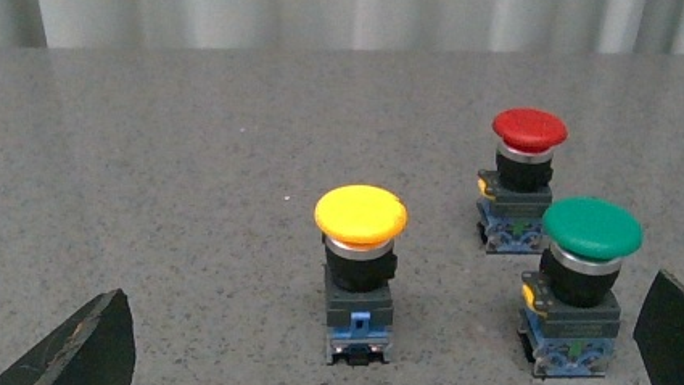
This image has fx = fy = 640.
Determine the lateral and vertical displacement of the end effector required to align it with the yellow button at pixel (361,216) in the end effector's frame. 10 mm to the right, then 83 mm down
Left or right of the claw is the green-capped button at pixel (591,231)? right
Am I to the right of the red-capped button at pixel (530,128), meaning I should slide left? no
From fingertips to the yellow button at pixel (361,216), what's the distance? roughly 168 mm
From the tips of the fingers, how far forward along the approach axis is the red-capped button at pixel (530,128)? roughly 227 mm
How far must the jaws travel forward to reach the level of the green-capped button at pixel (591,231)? roughly 134 mm
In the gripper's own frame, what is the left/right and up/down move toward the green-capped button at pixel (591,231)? 103 mm to the right, then 82 mm down
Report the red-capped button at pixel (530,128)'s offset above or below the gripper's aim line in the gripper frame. 82 mm down
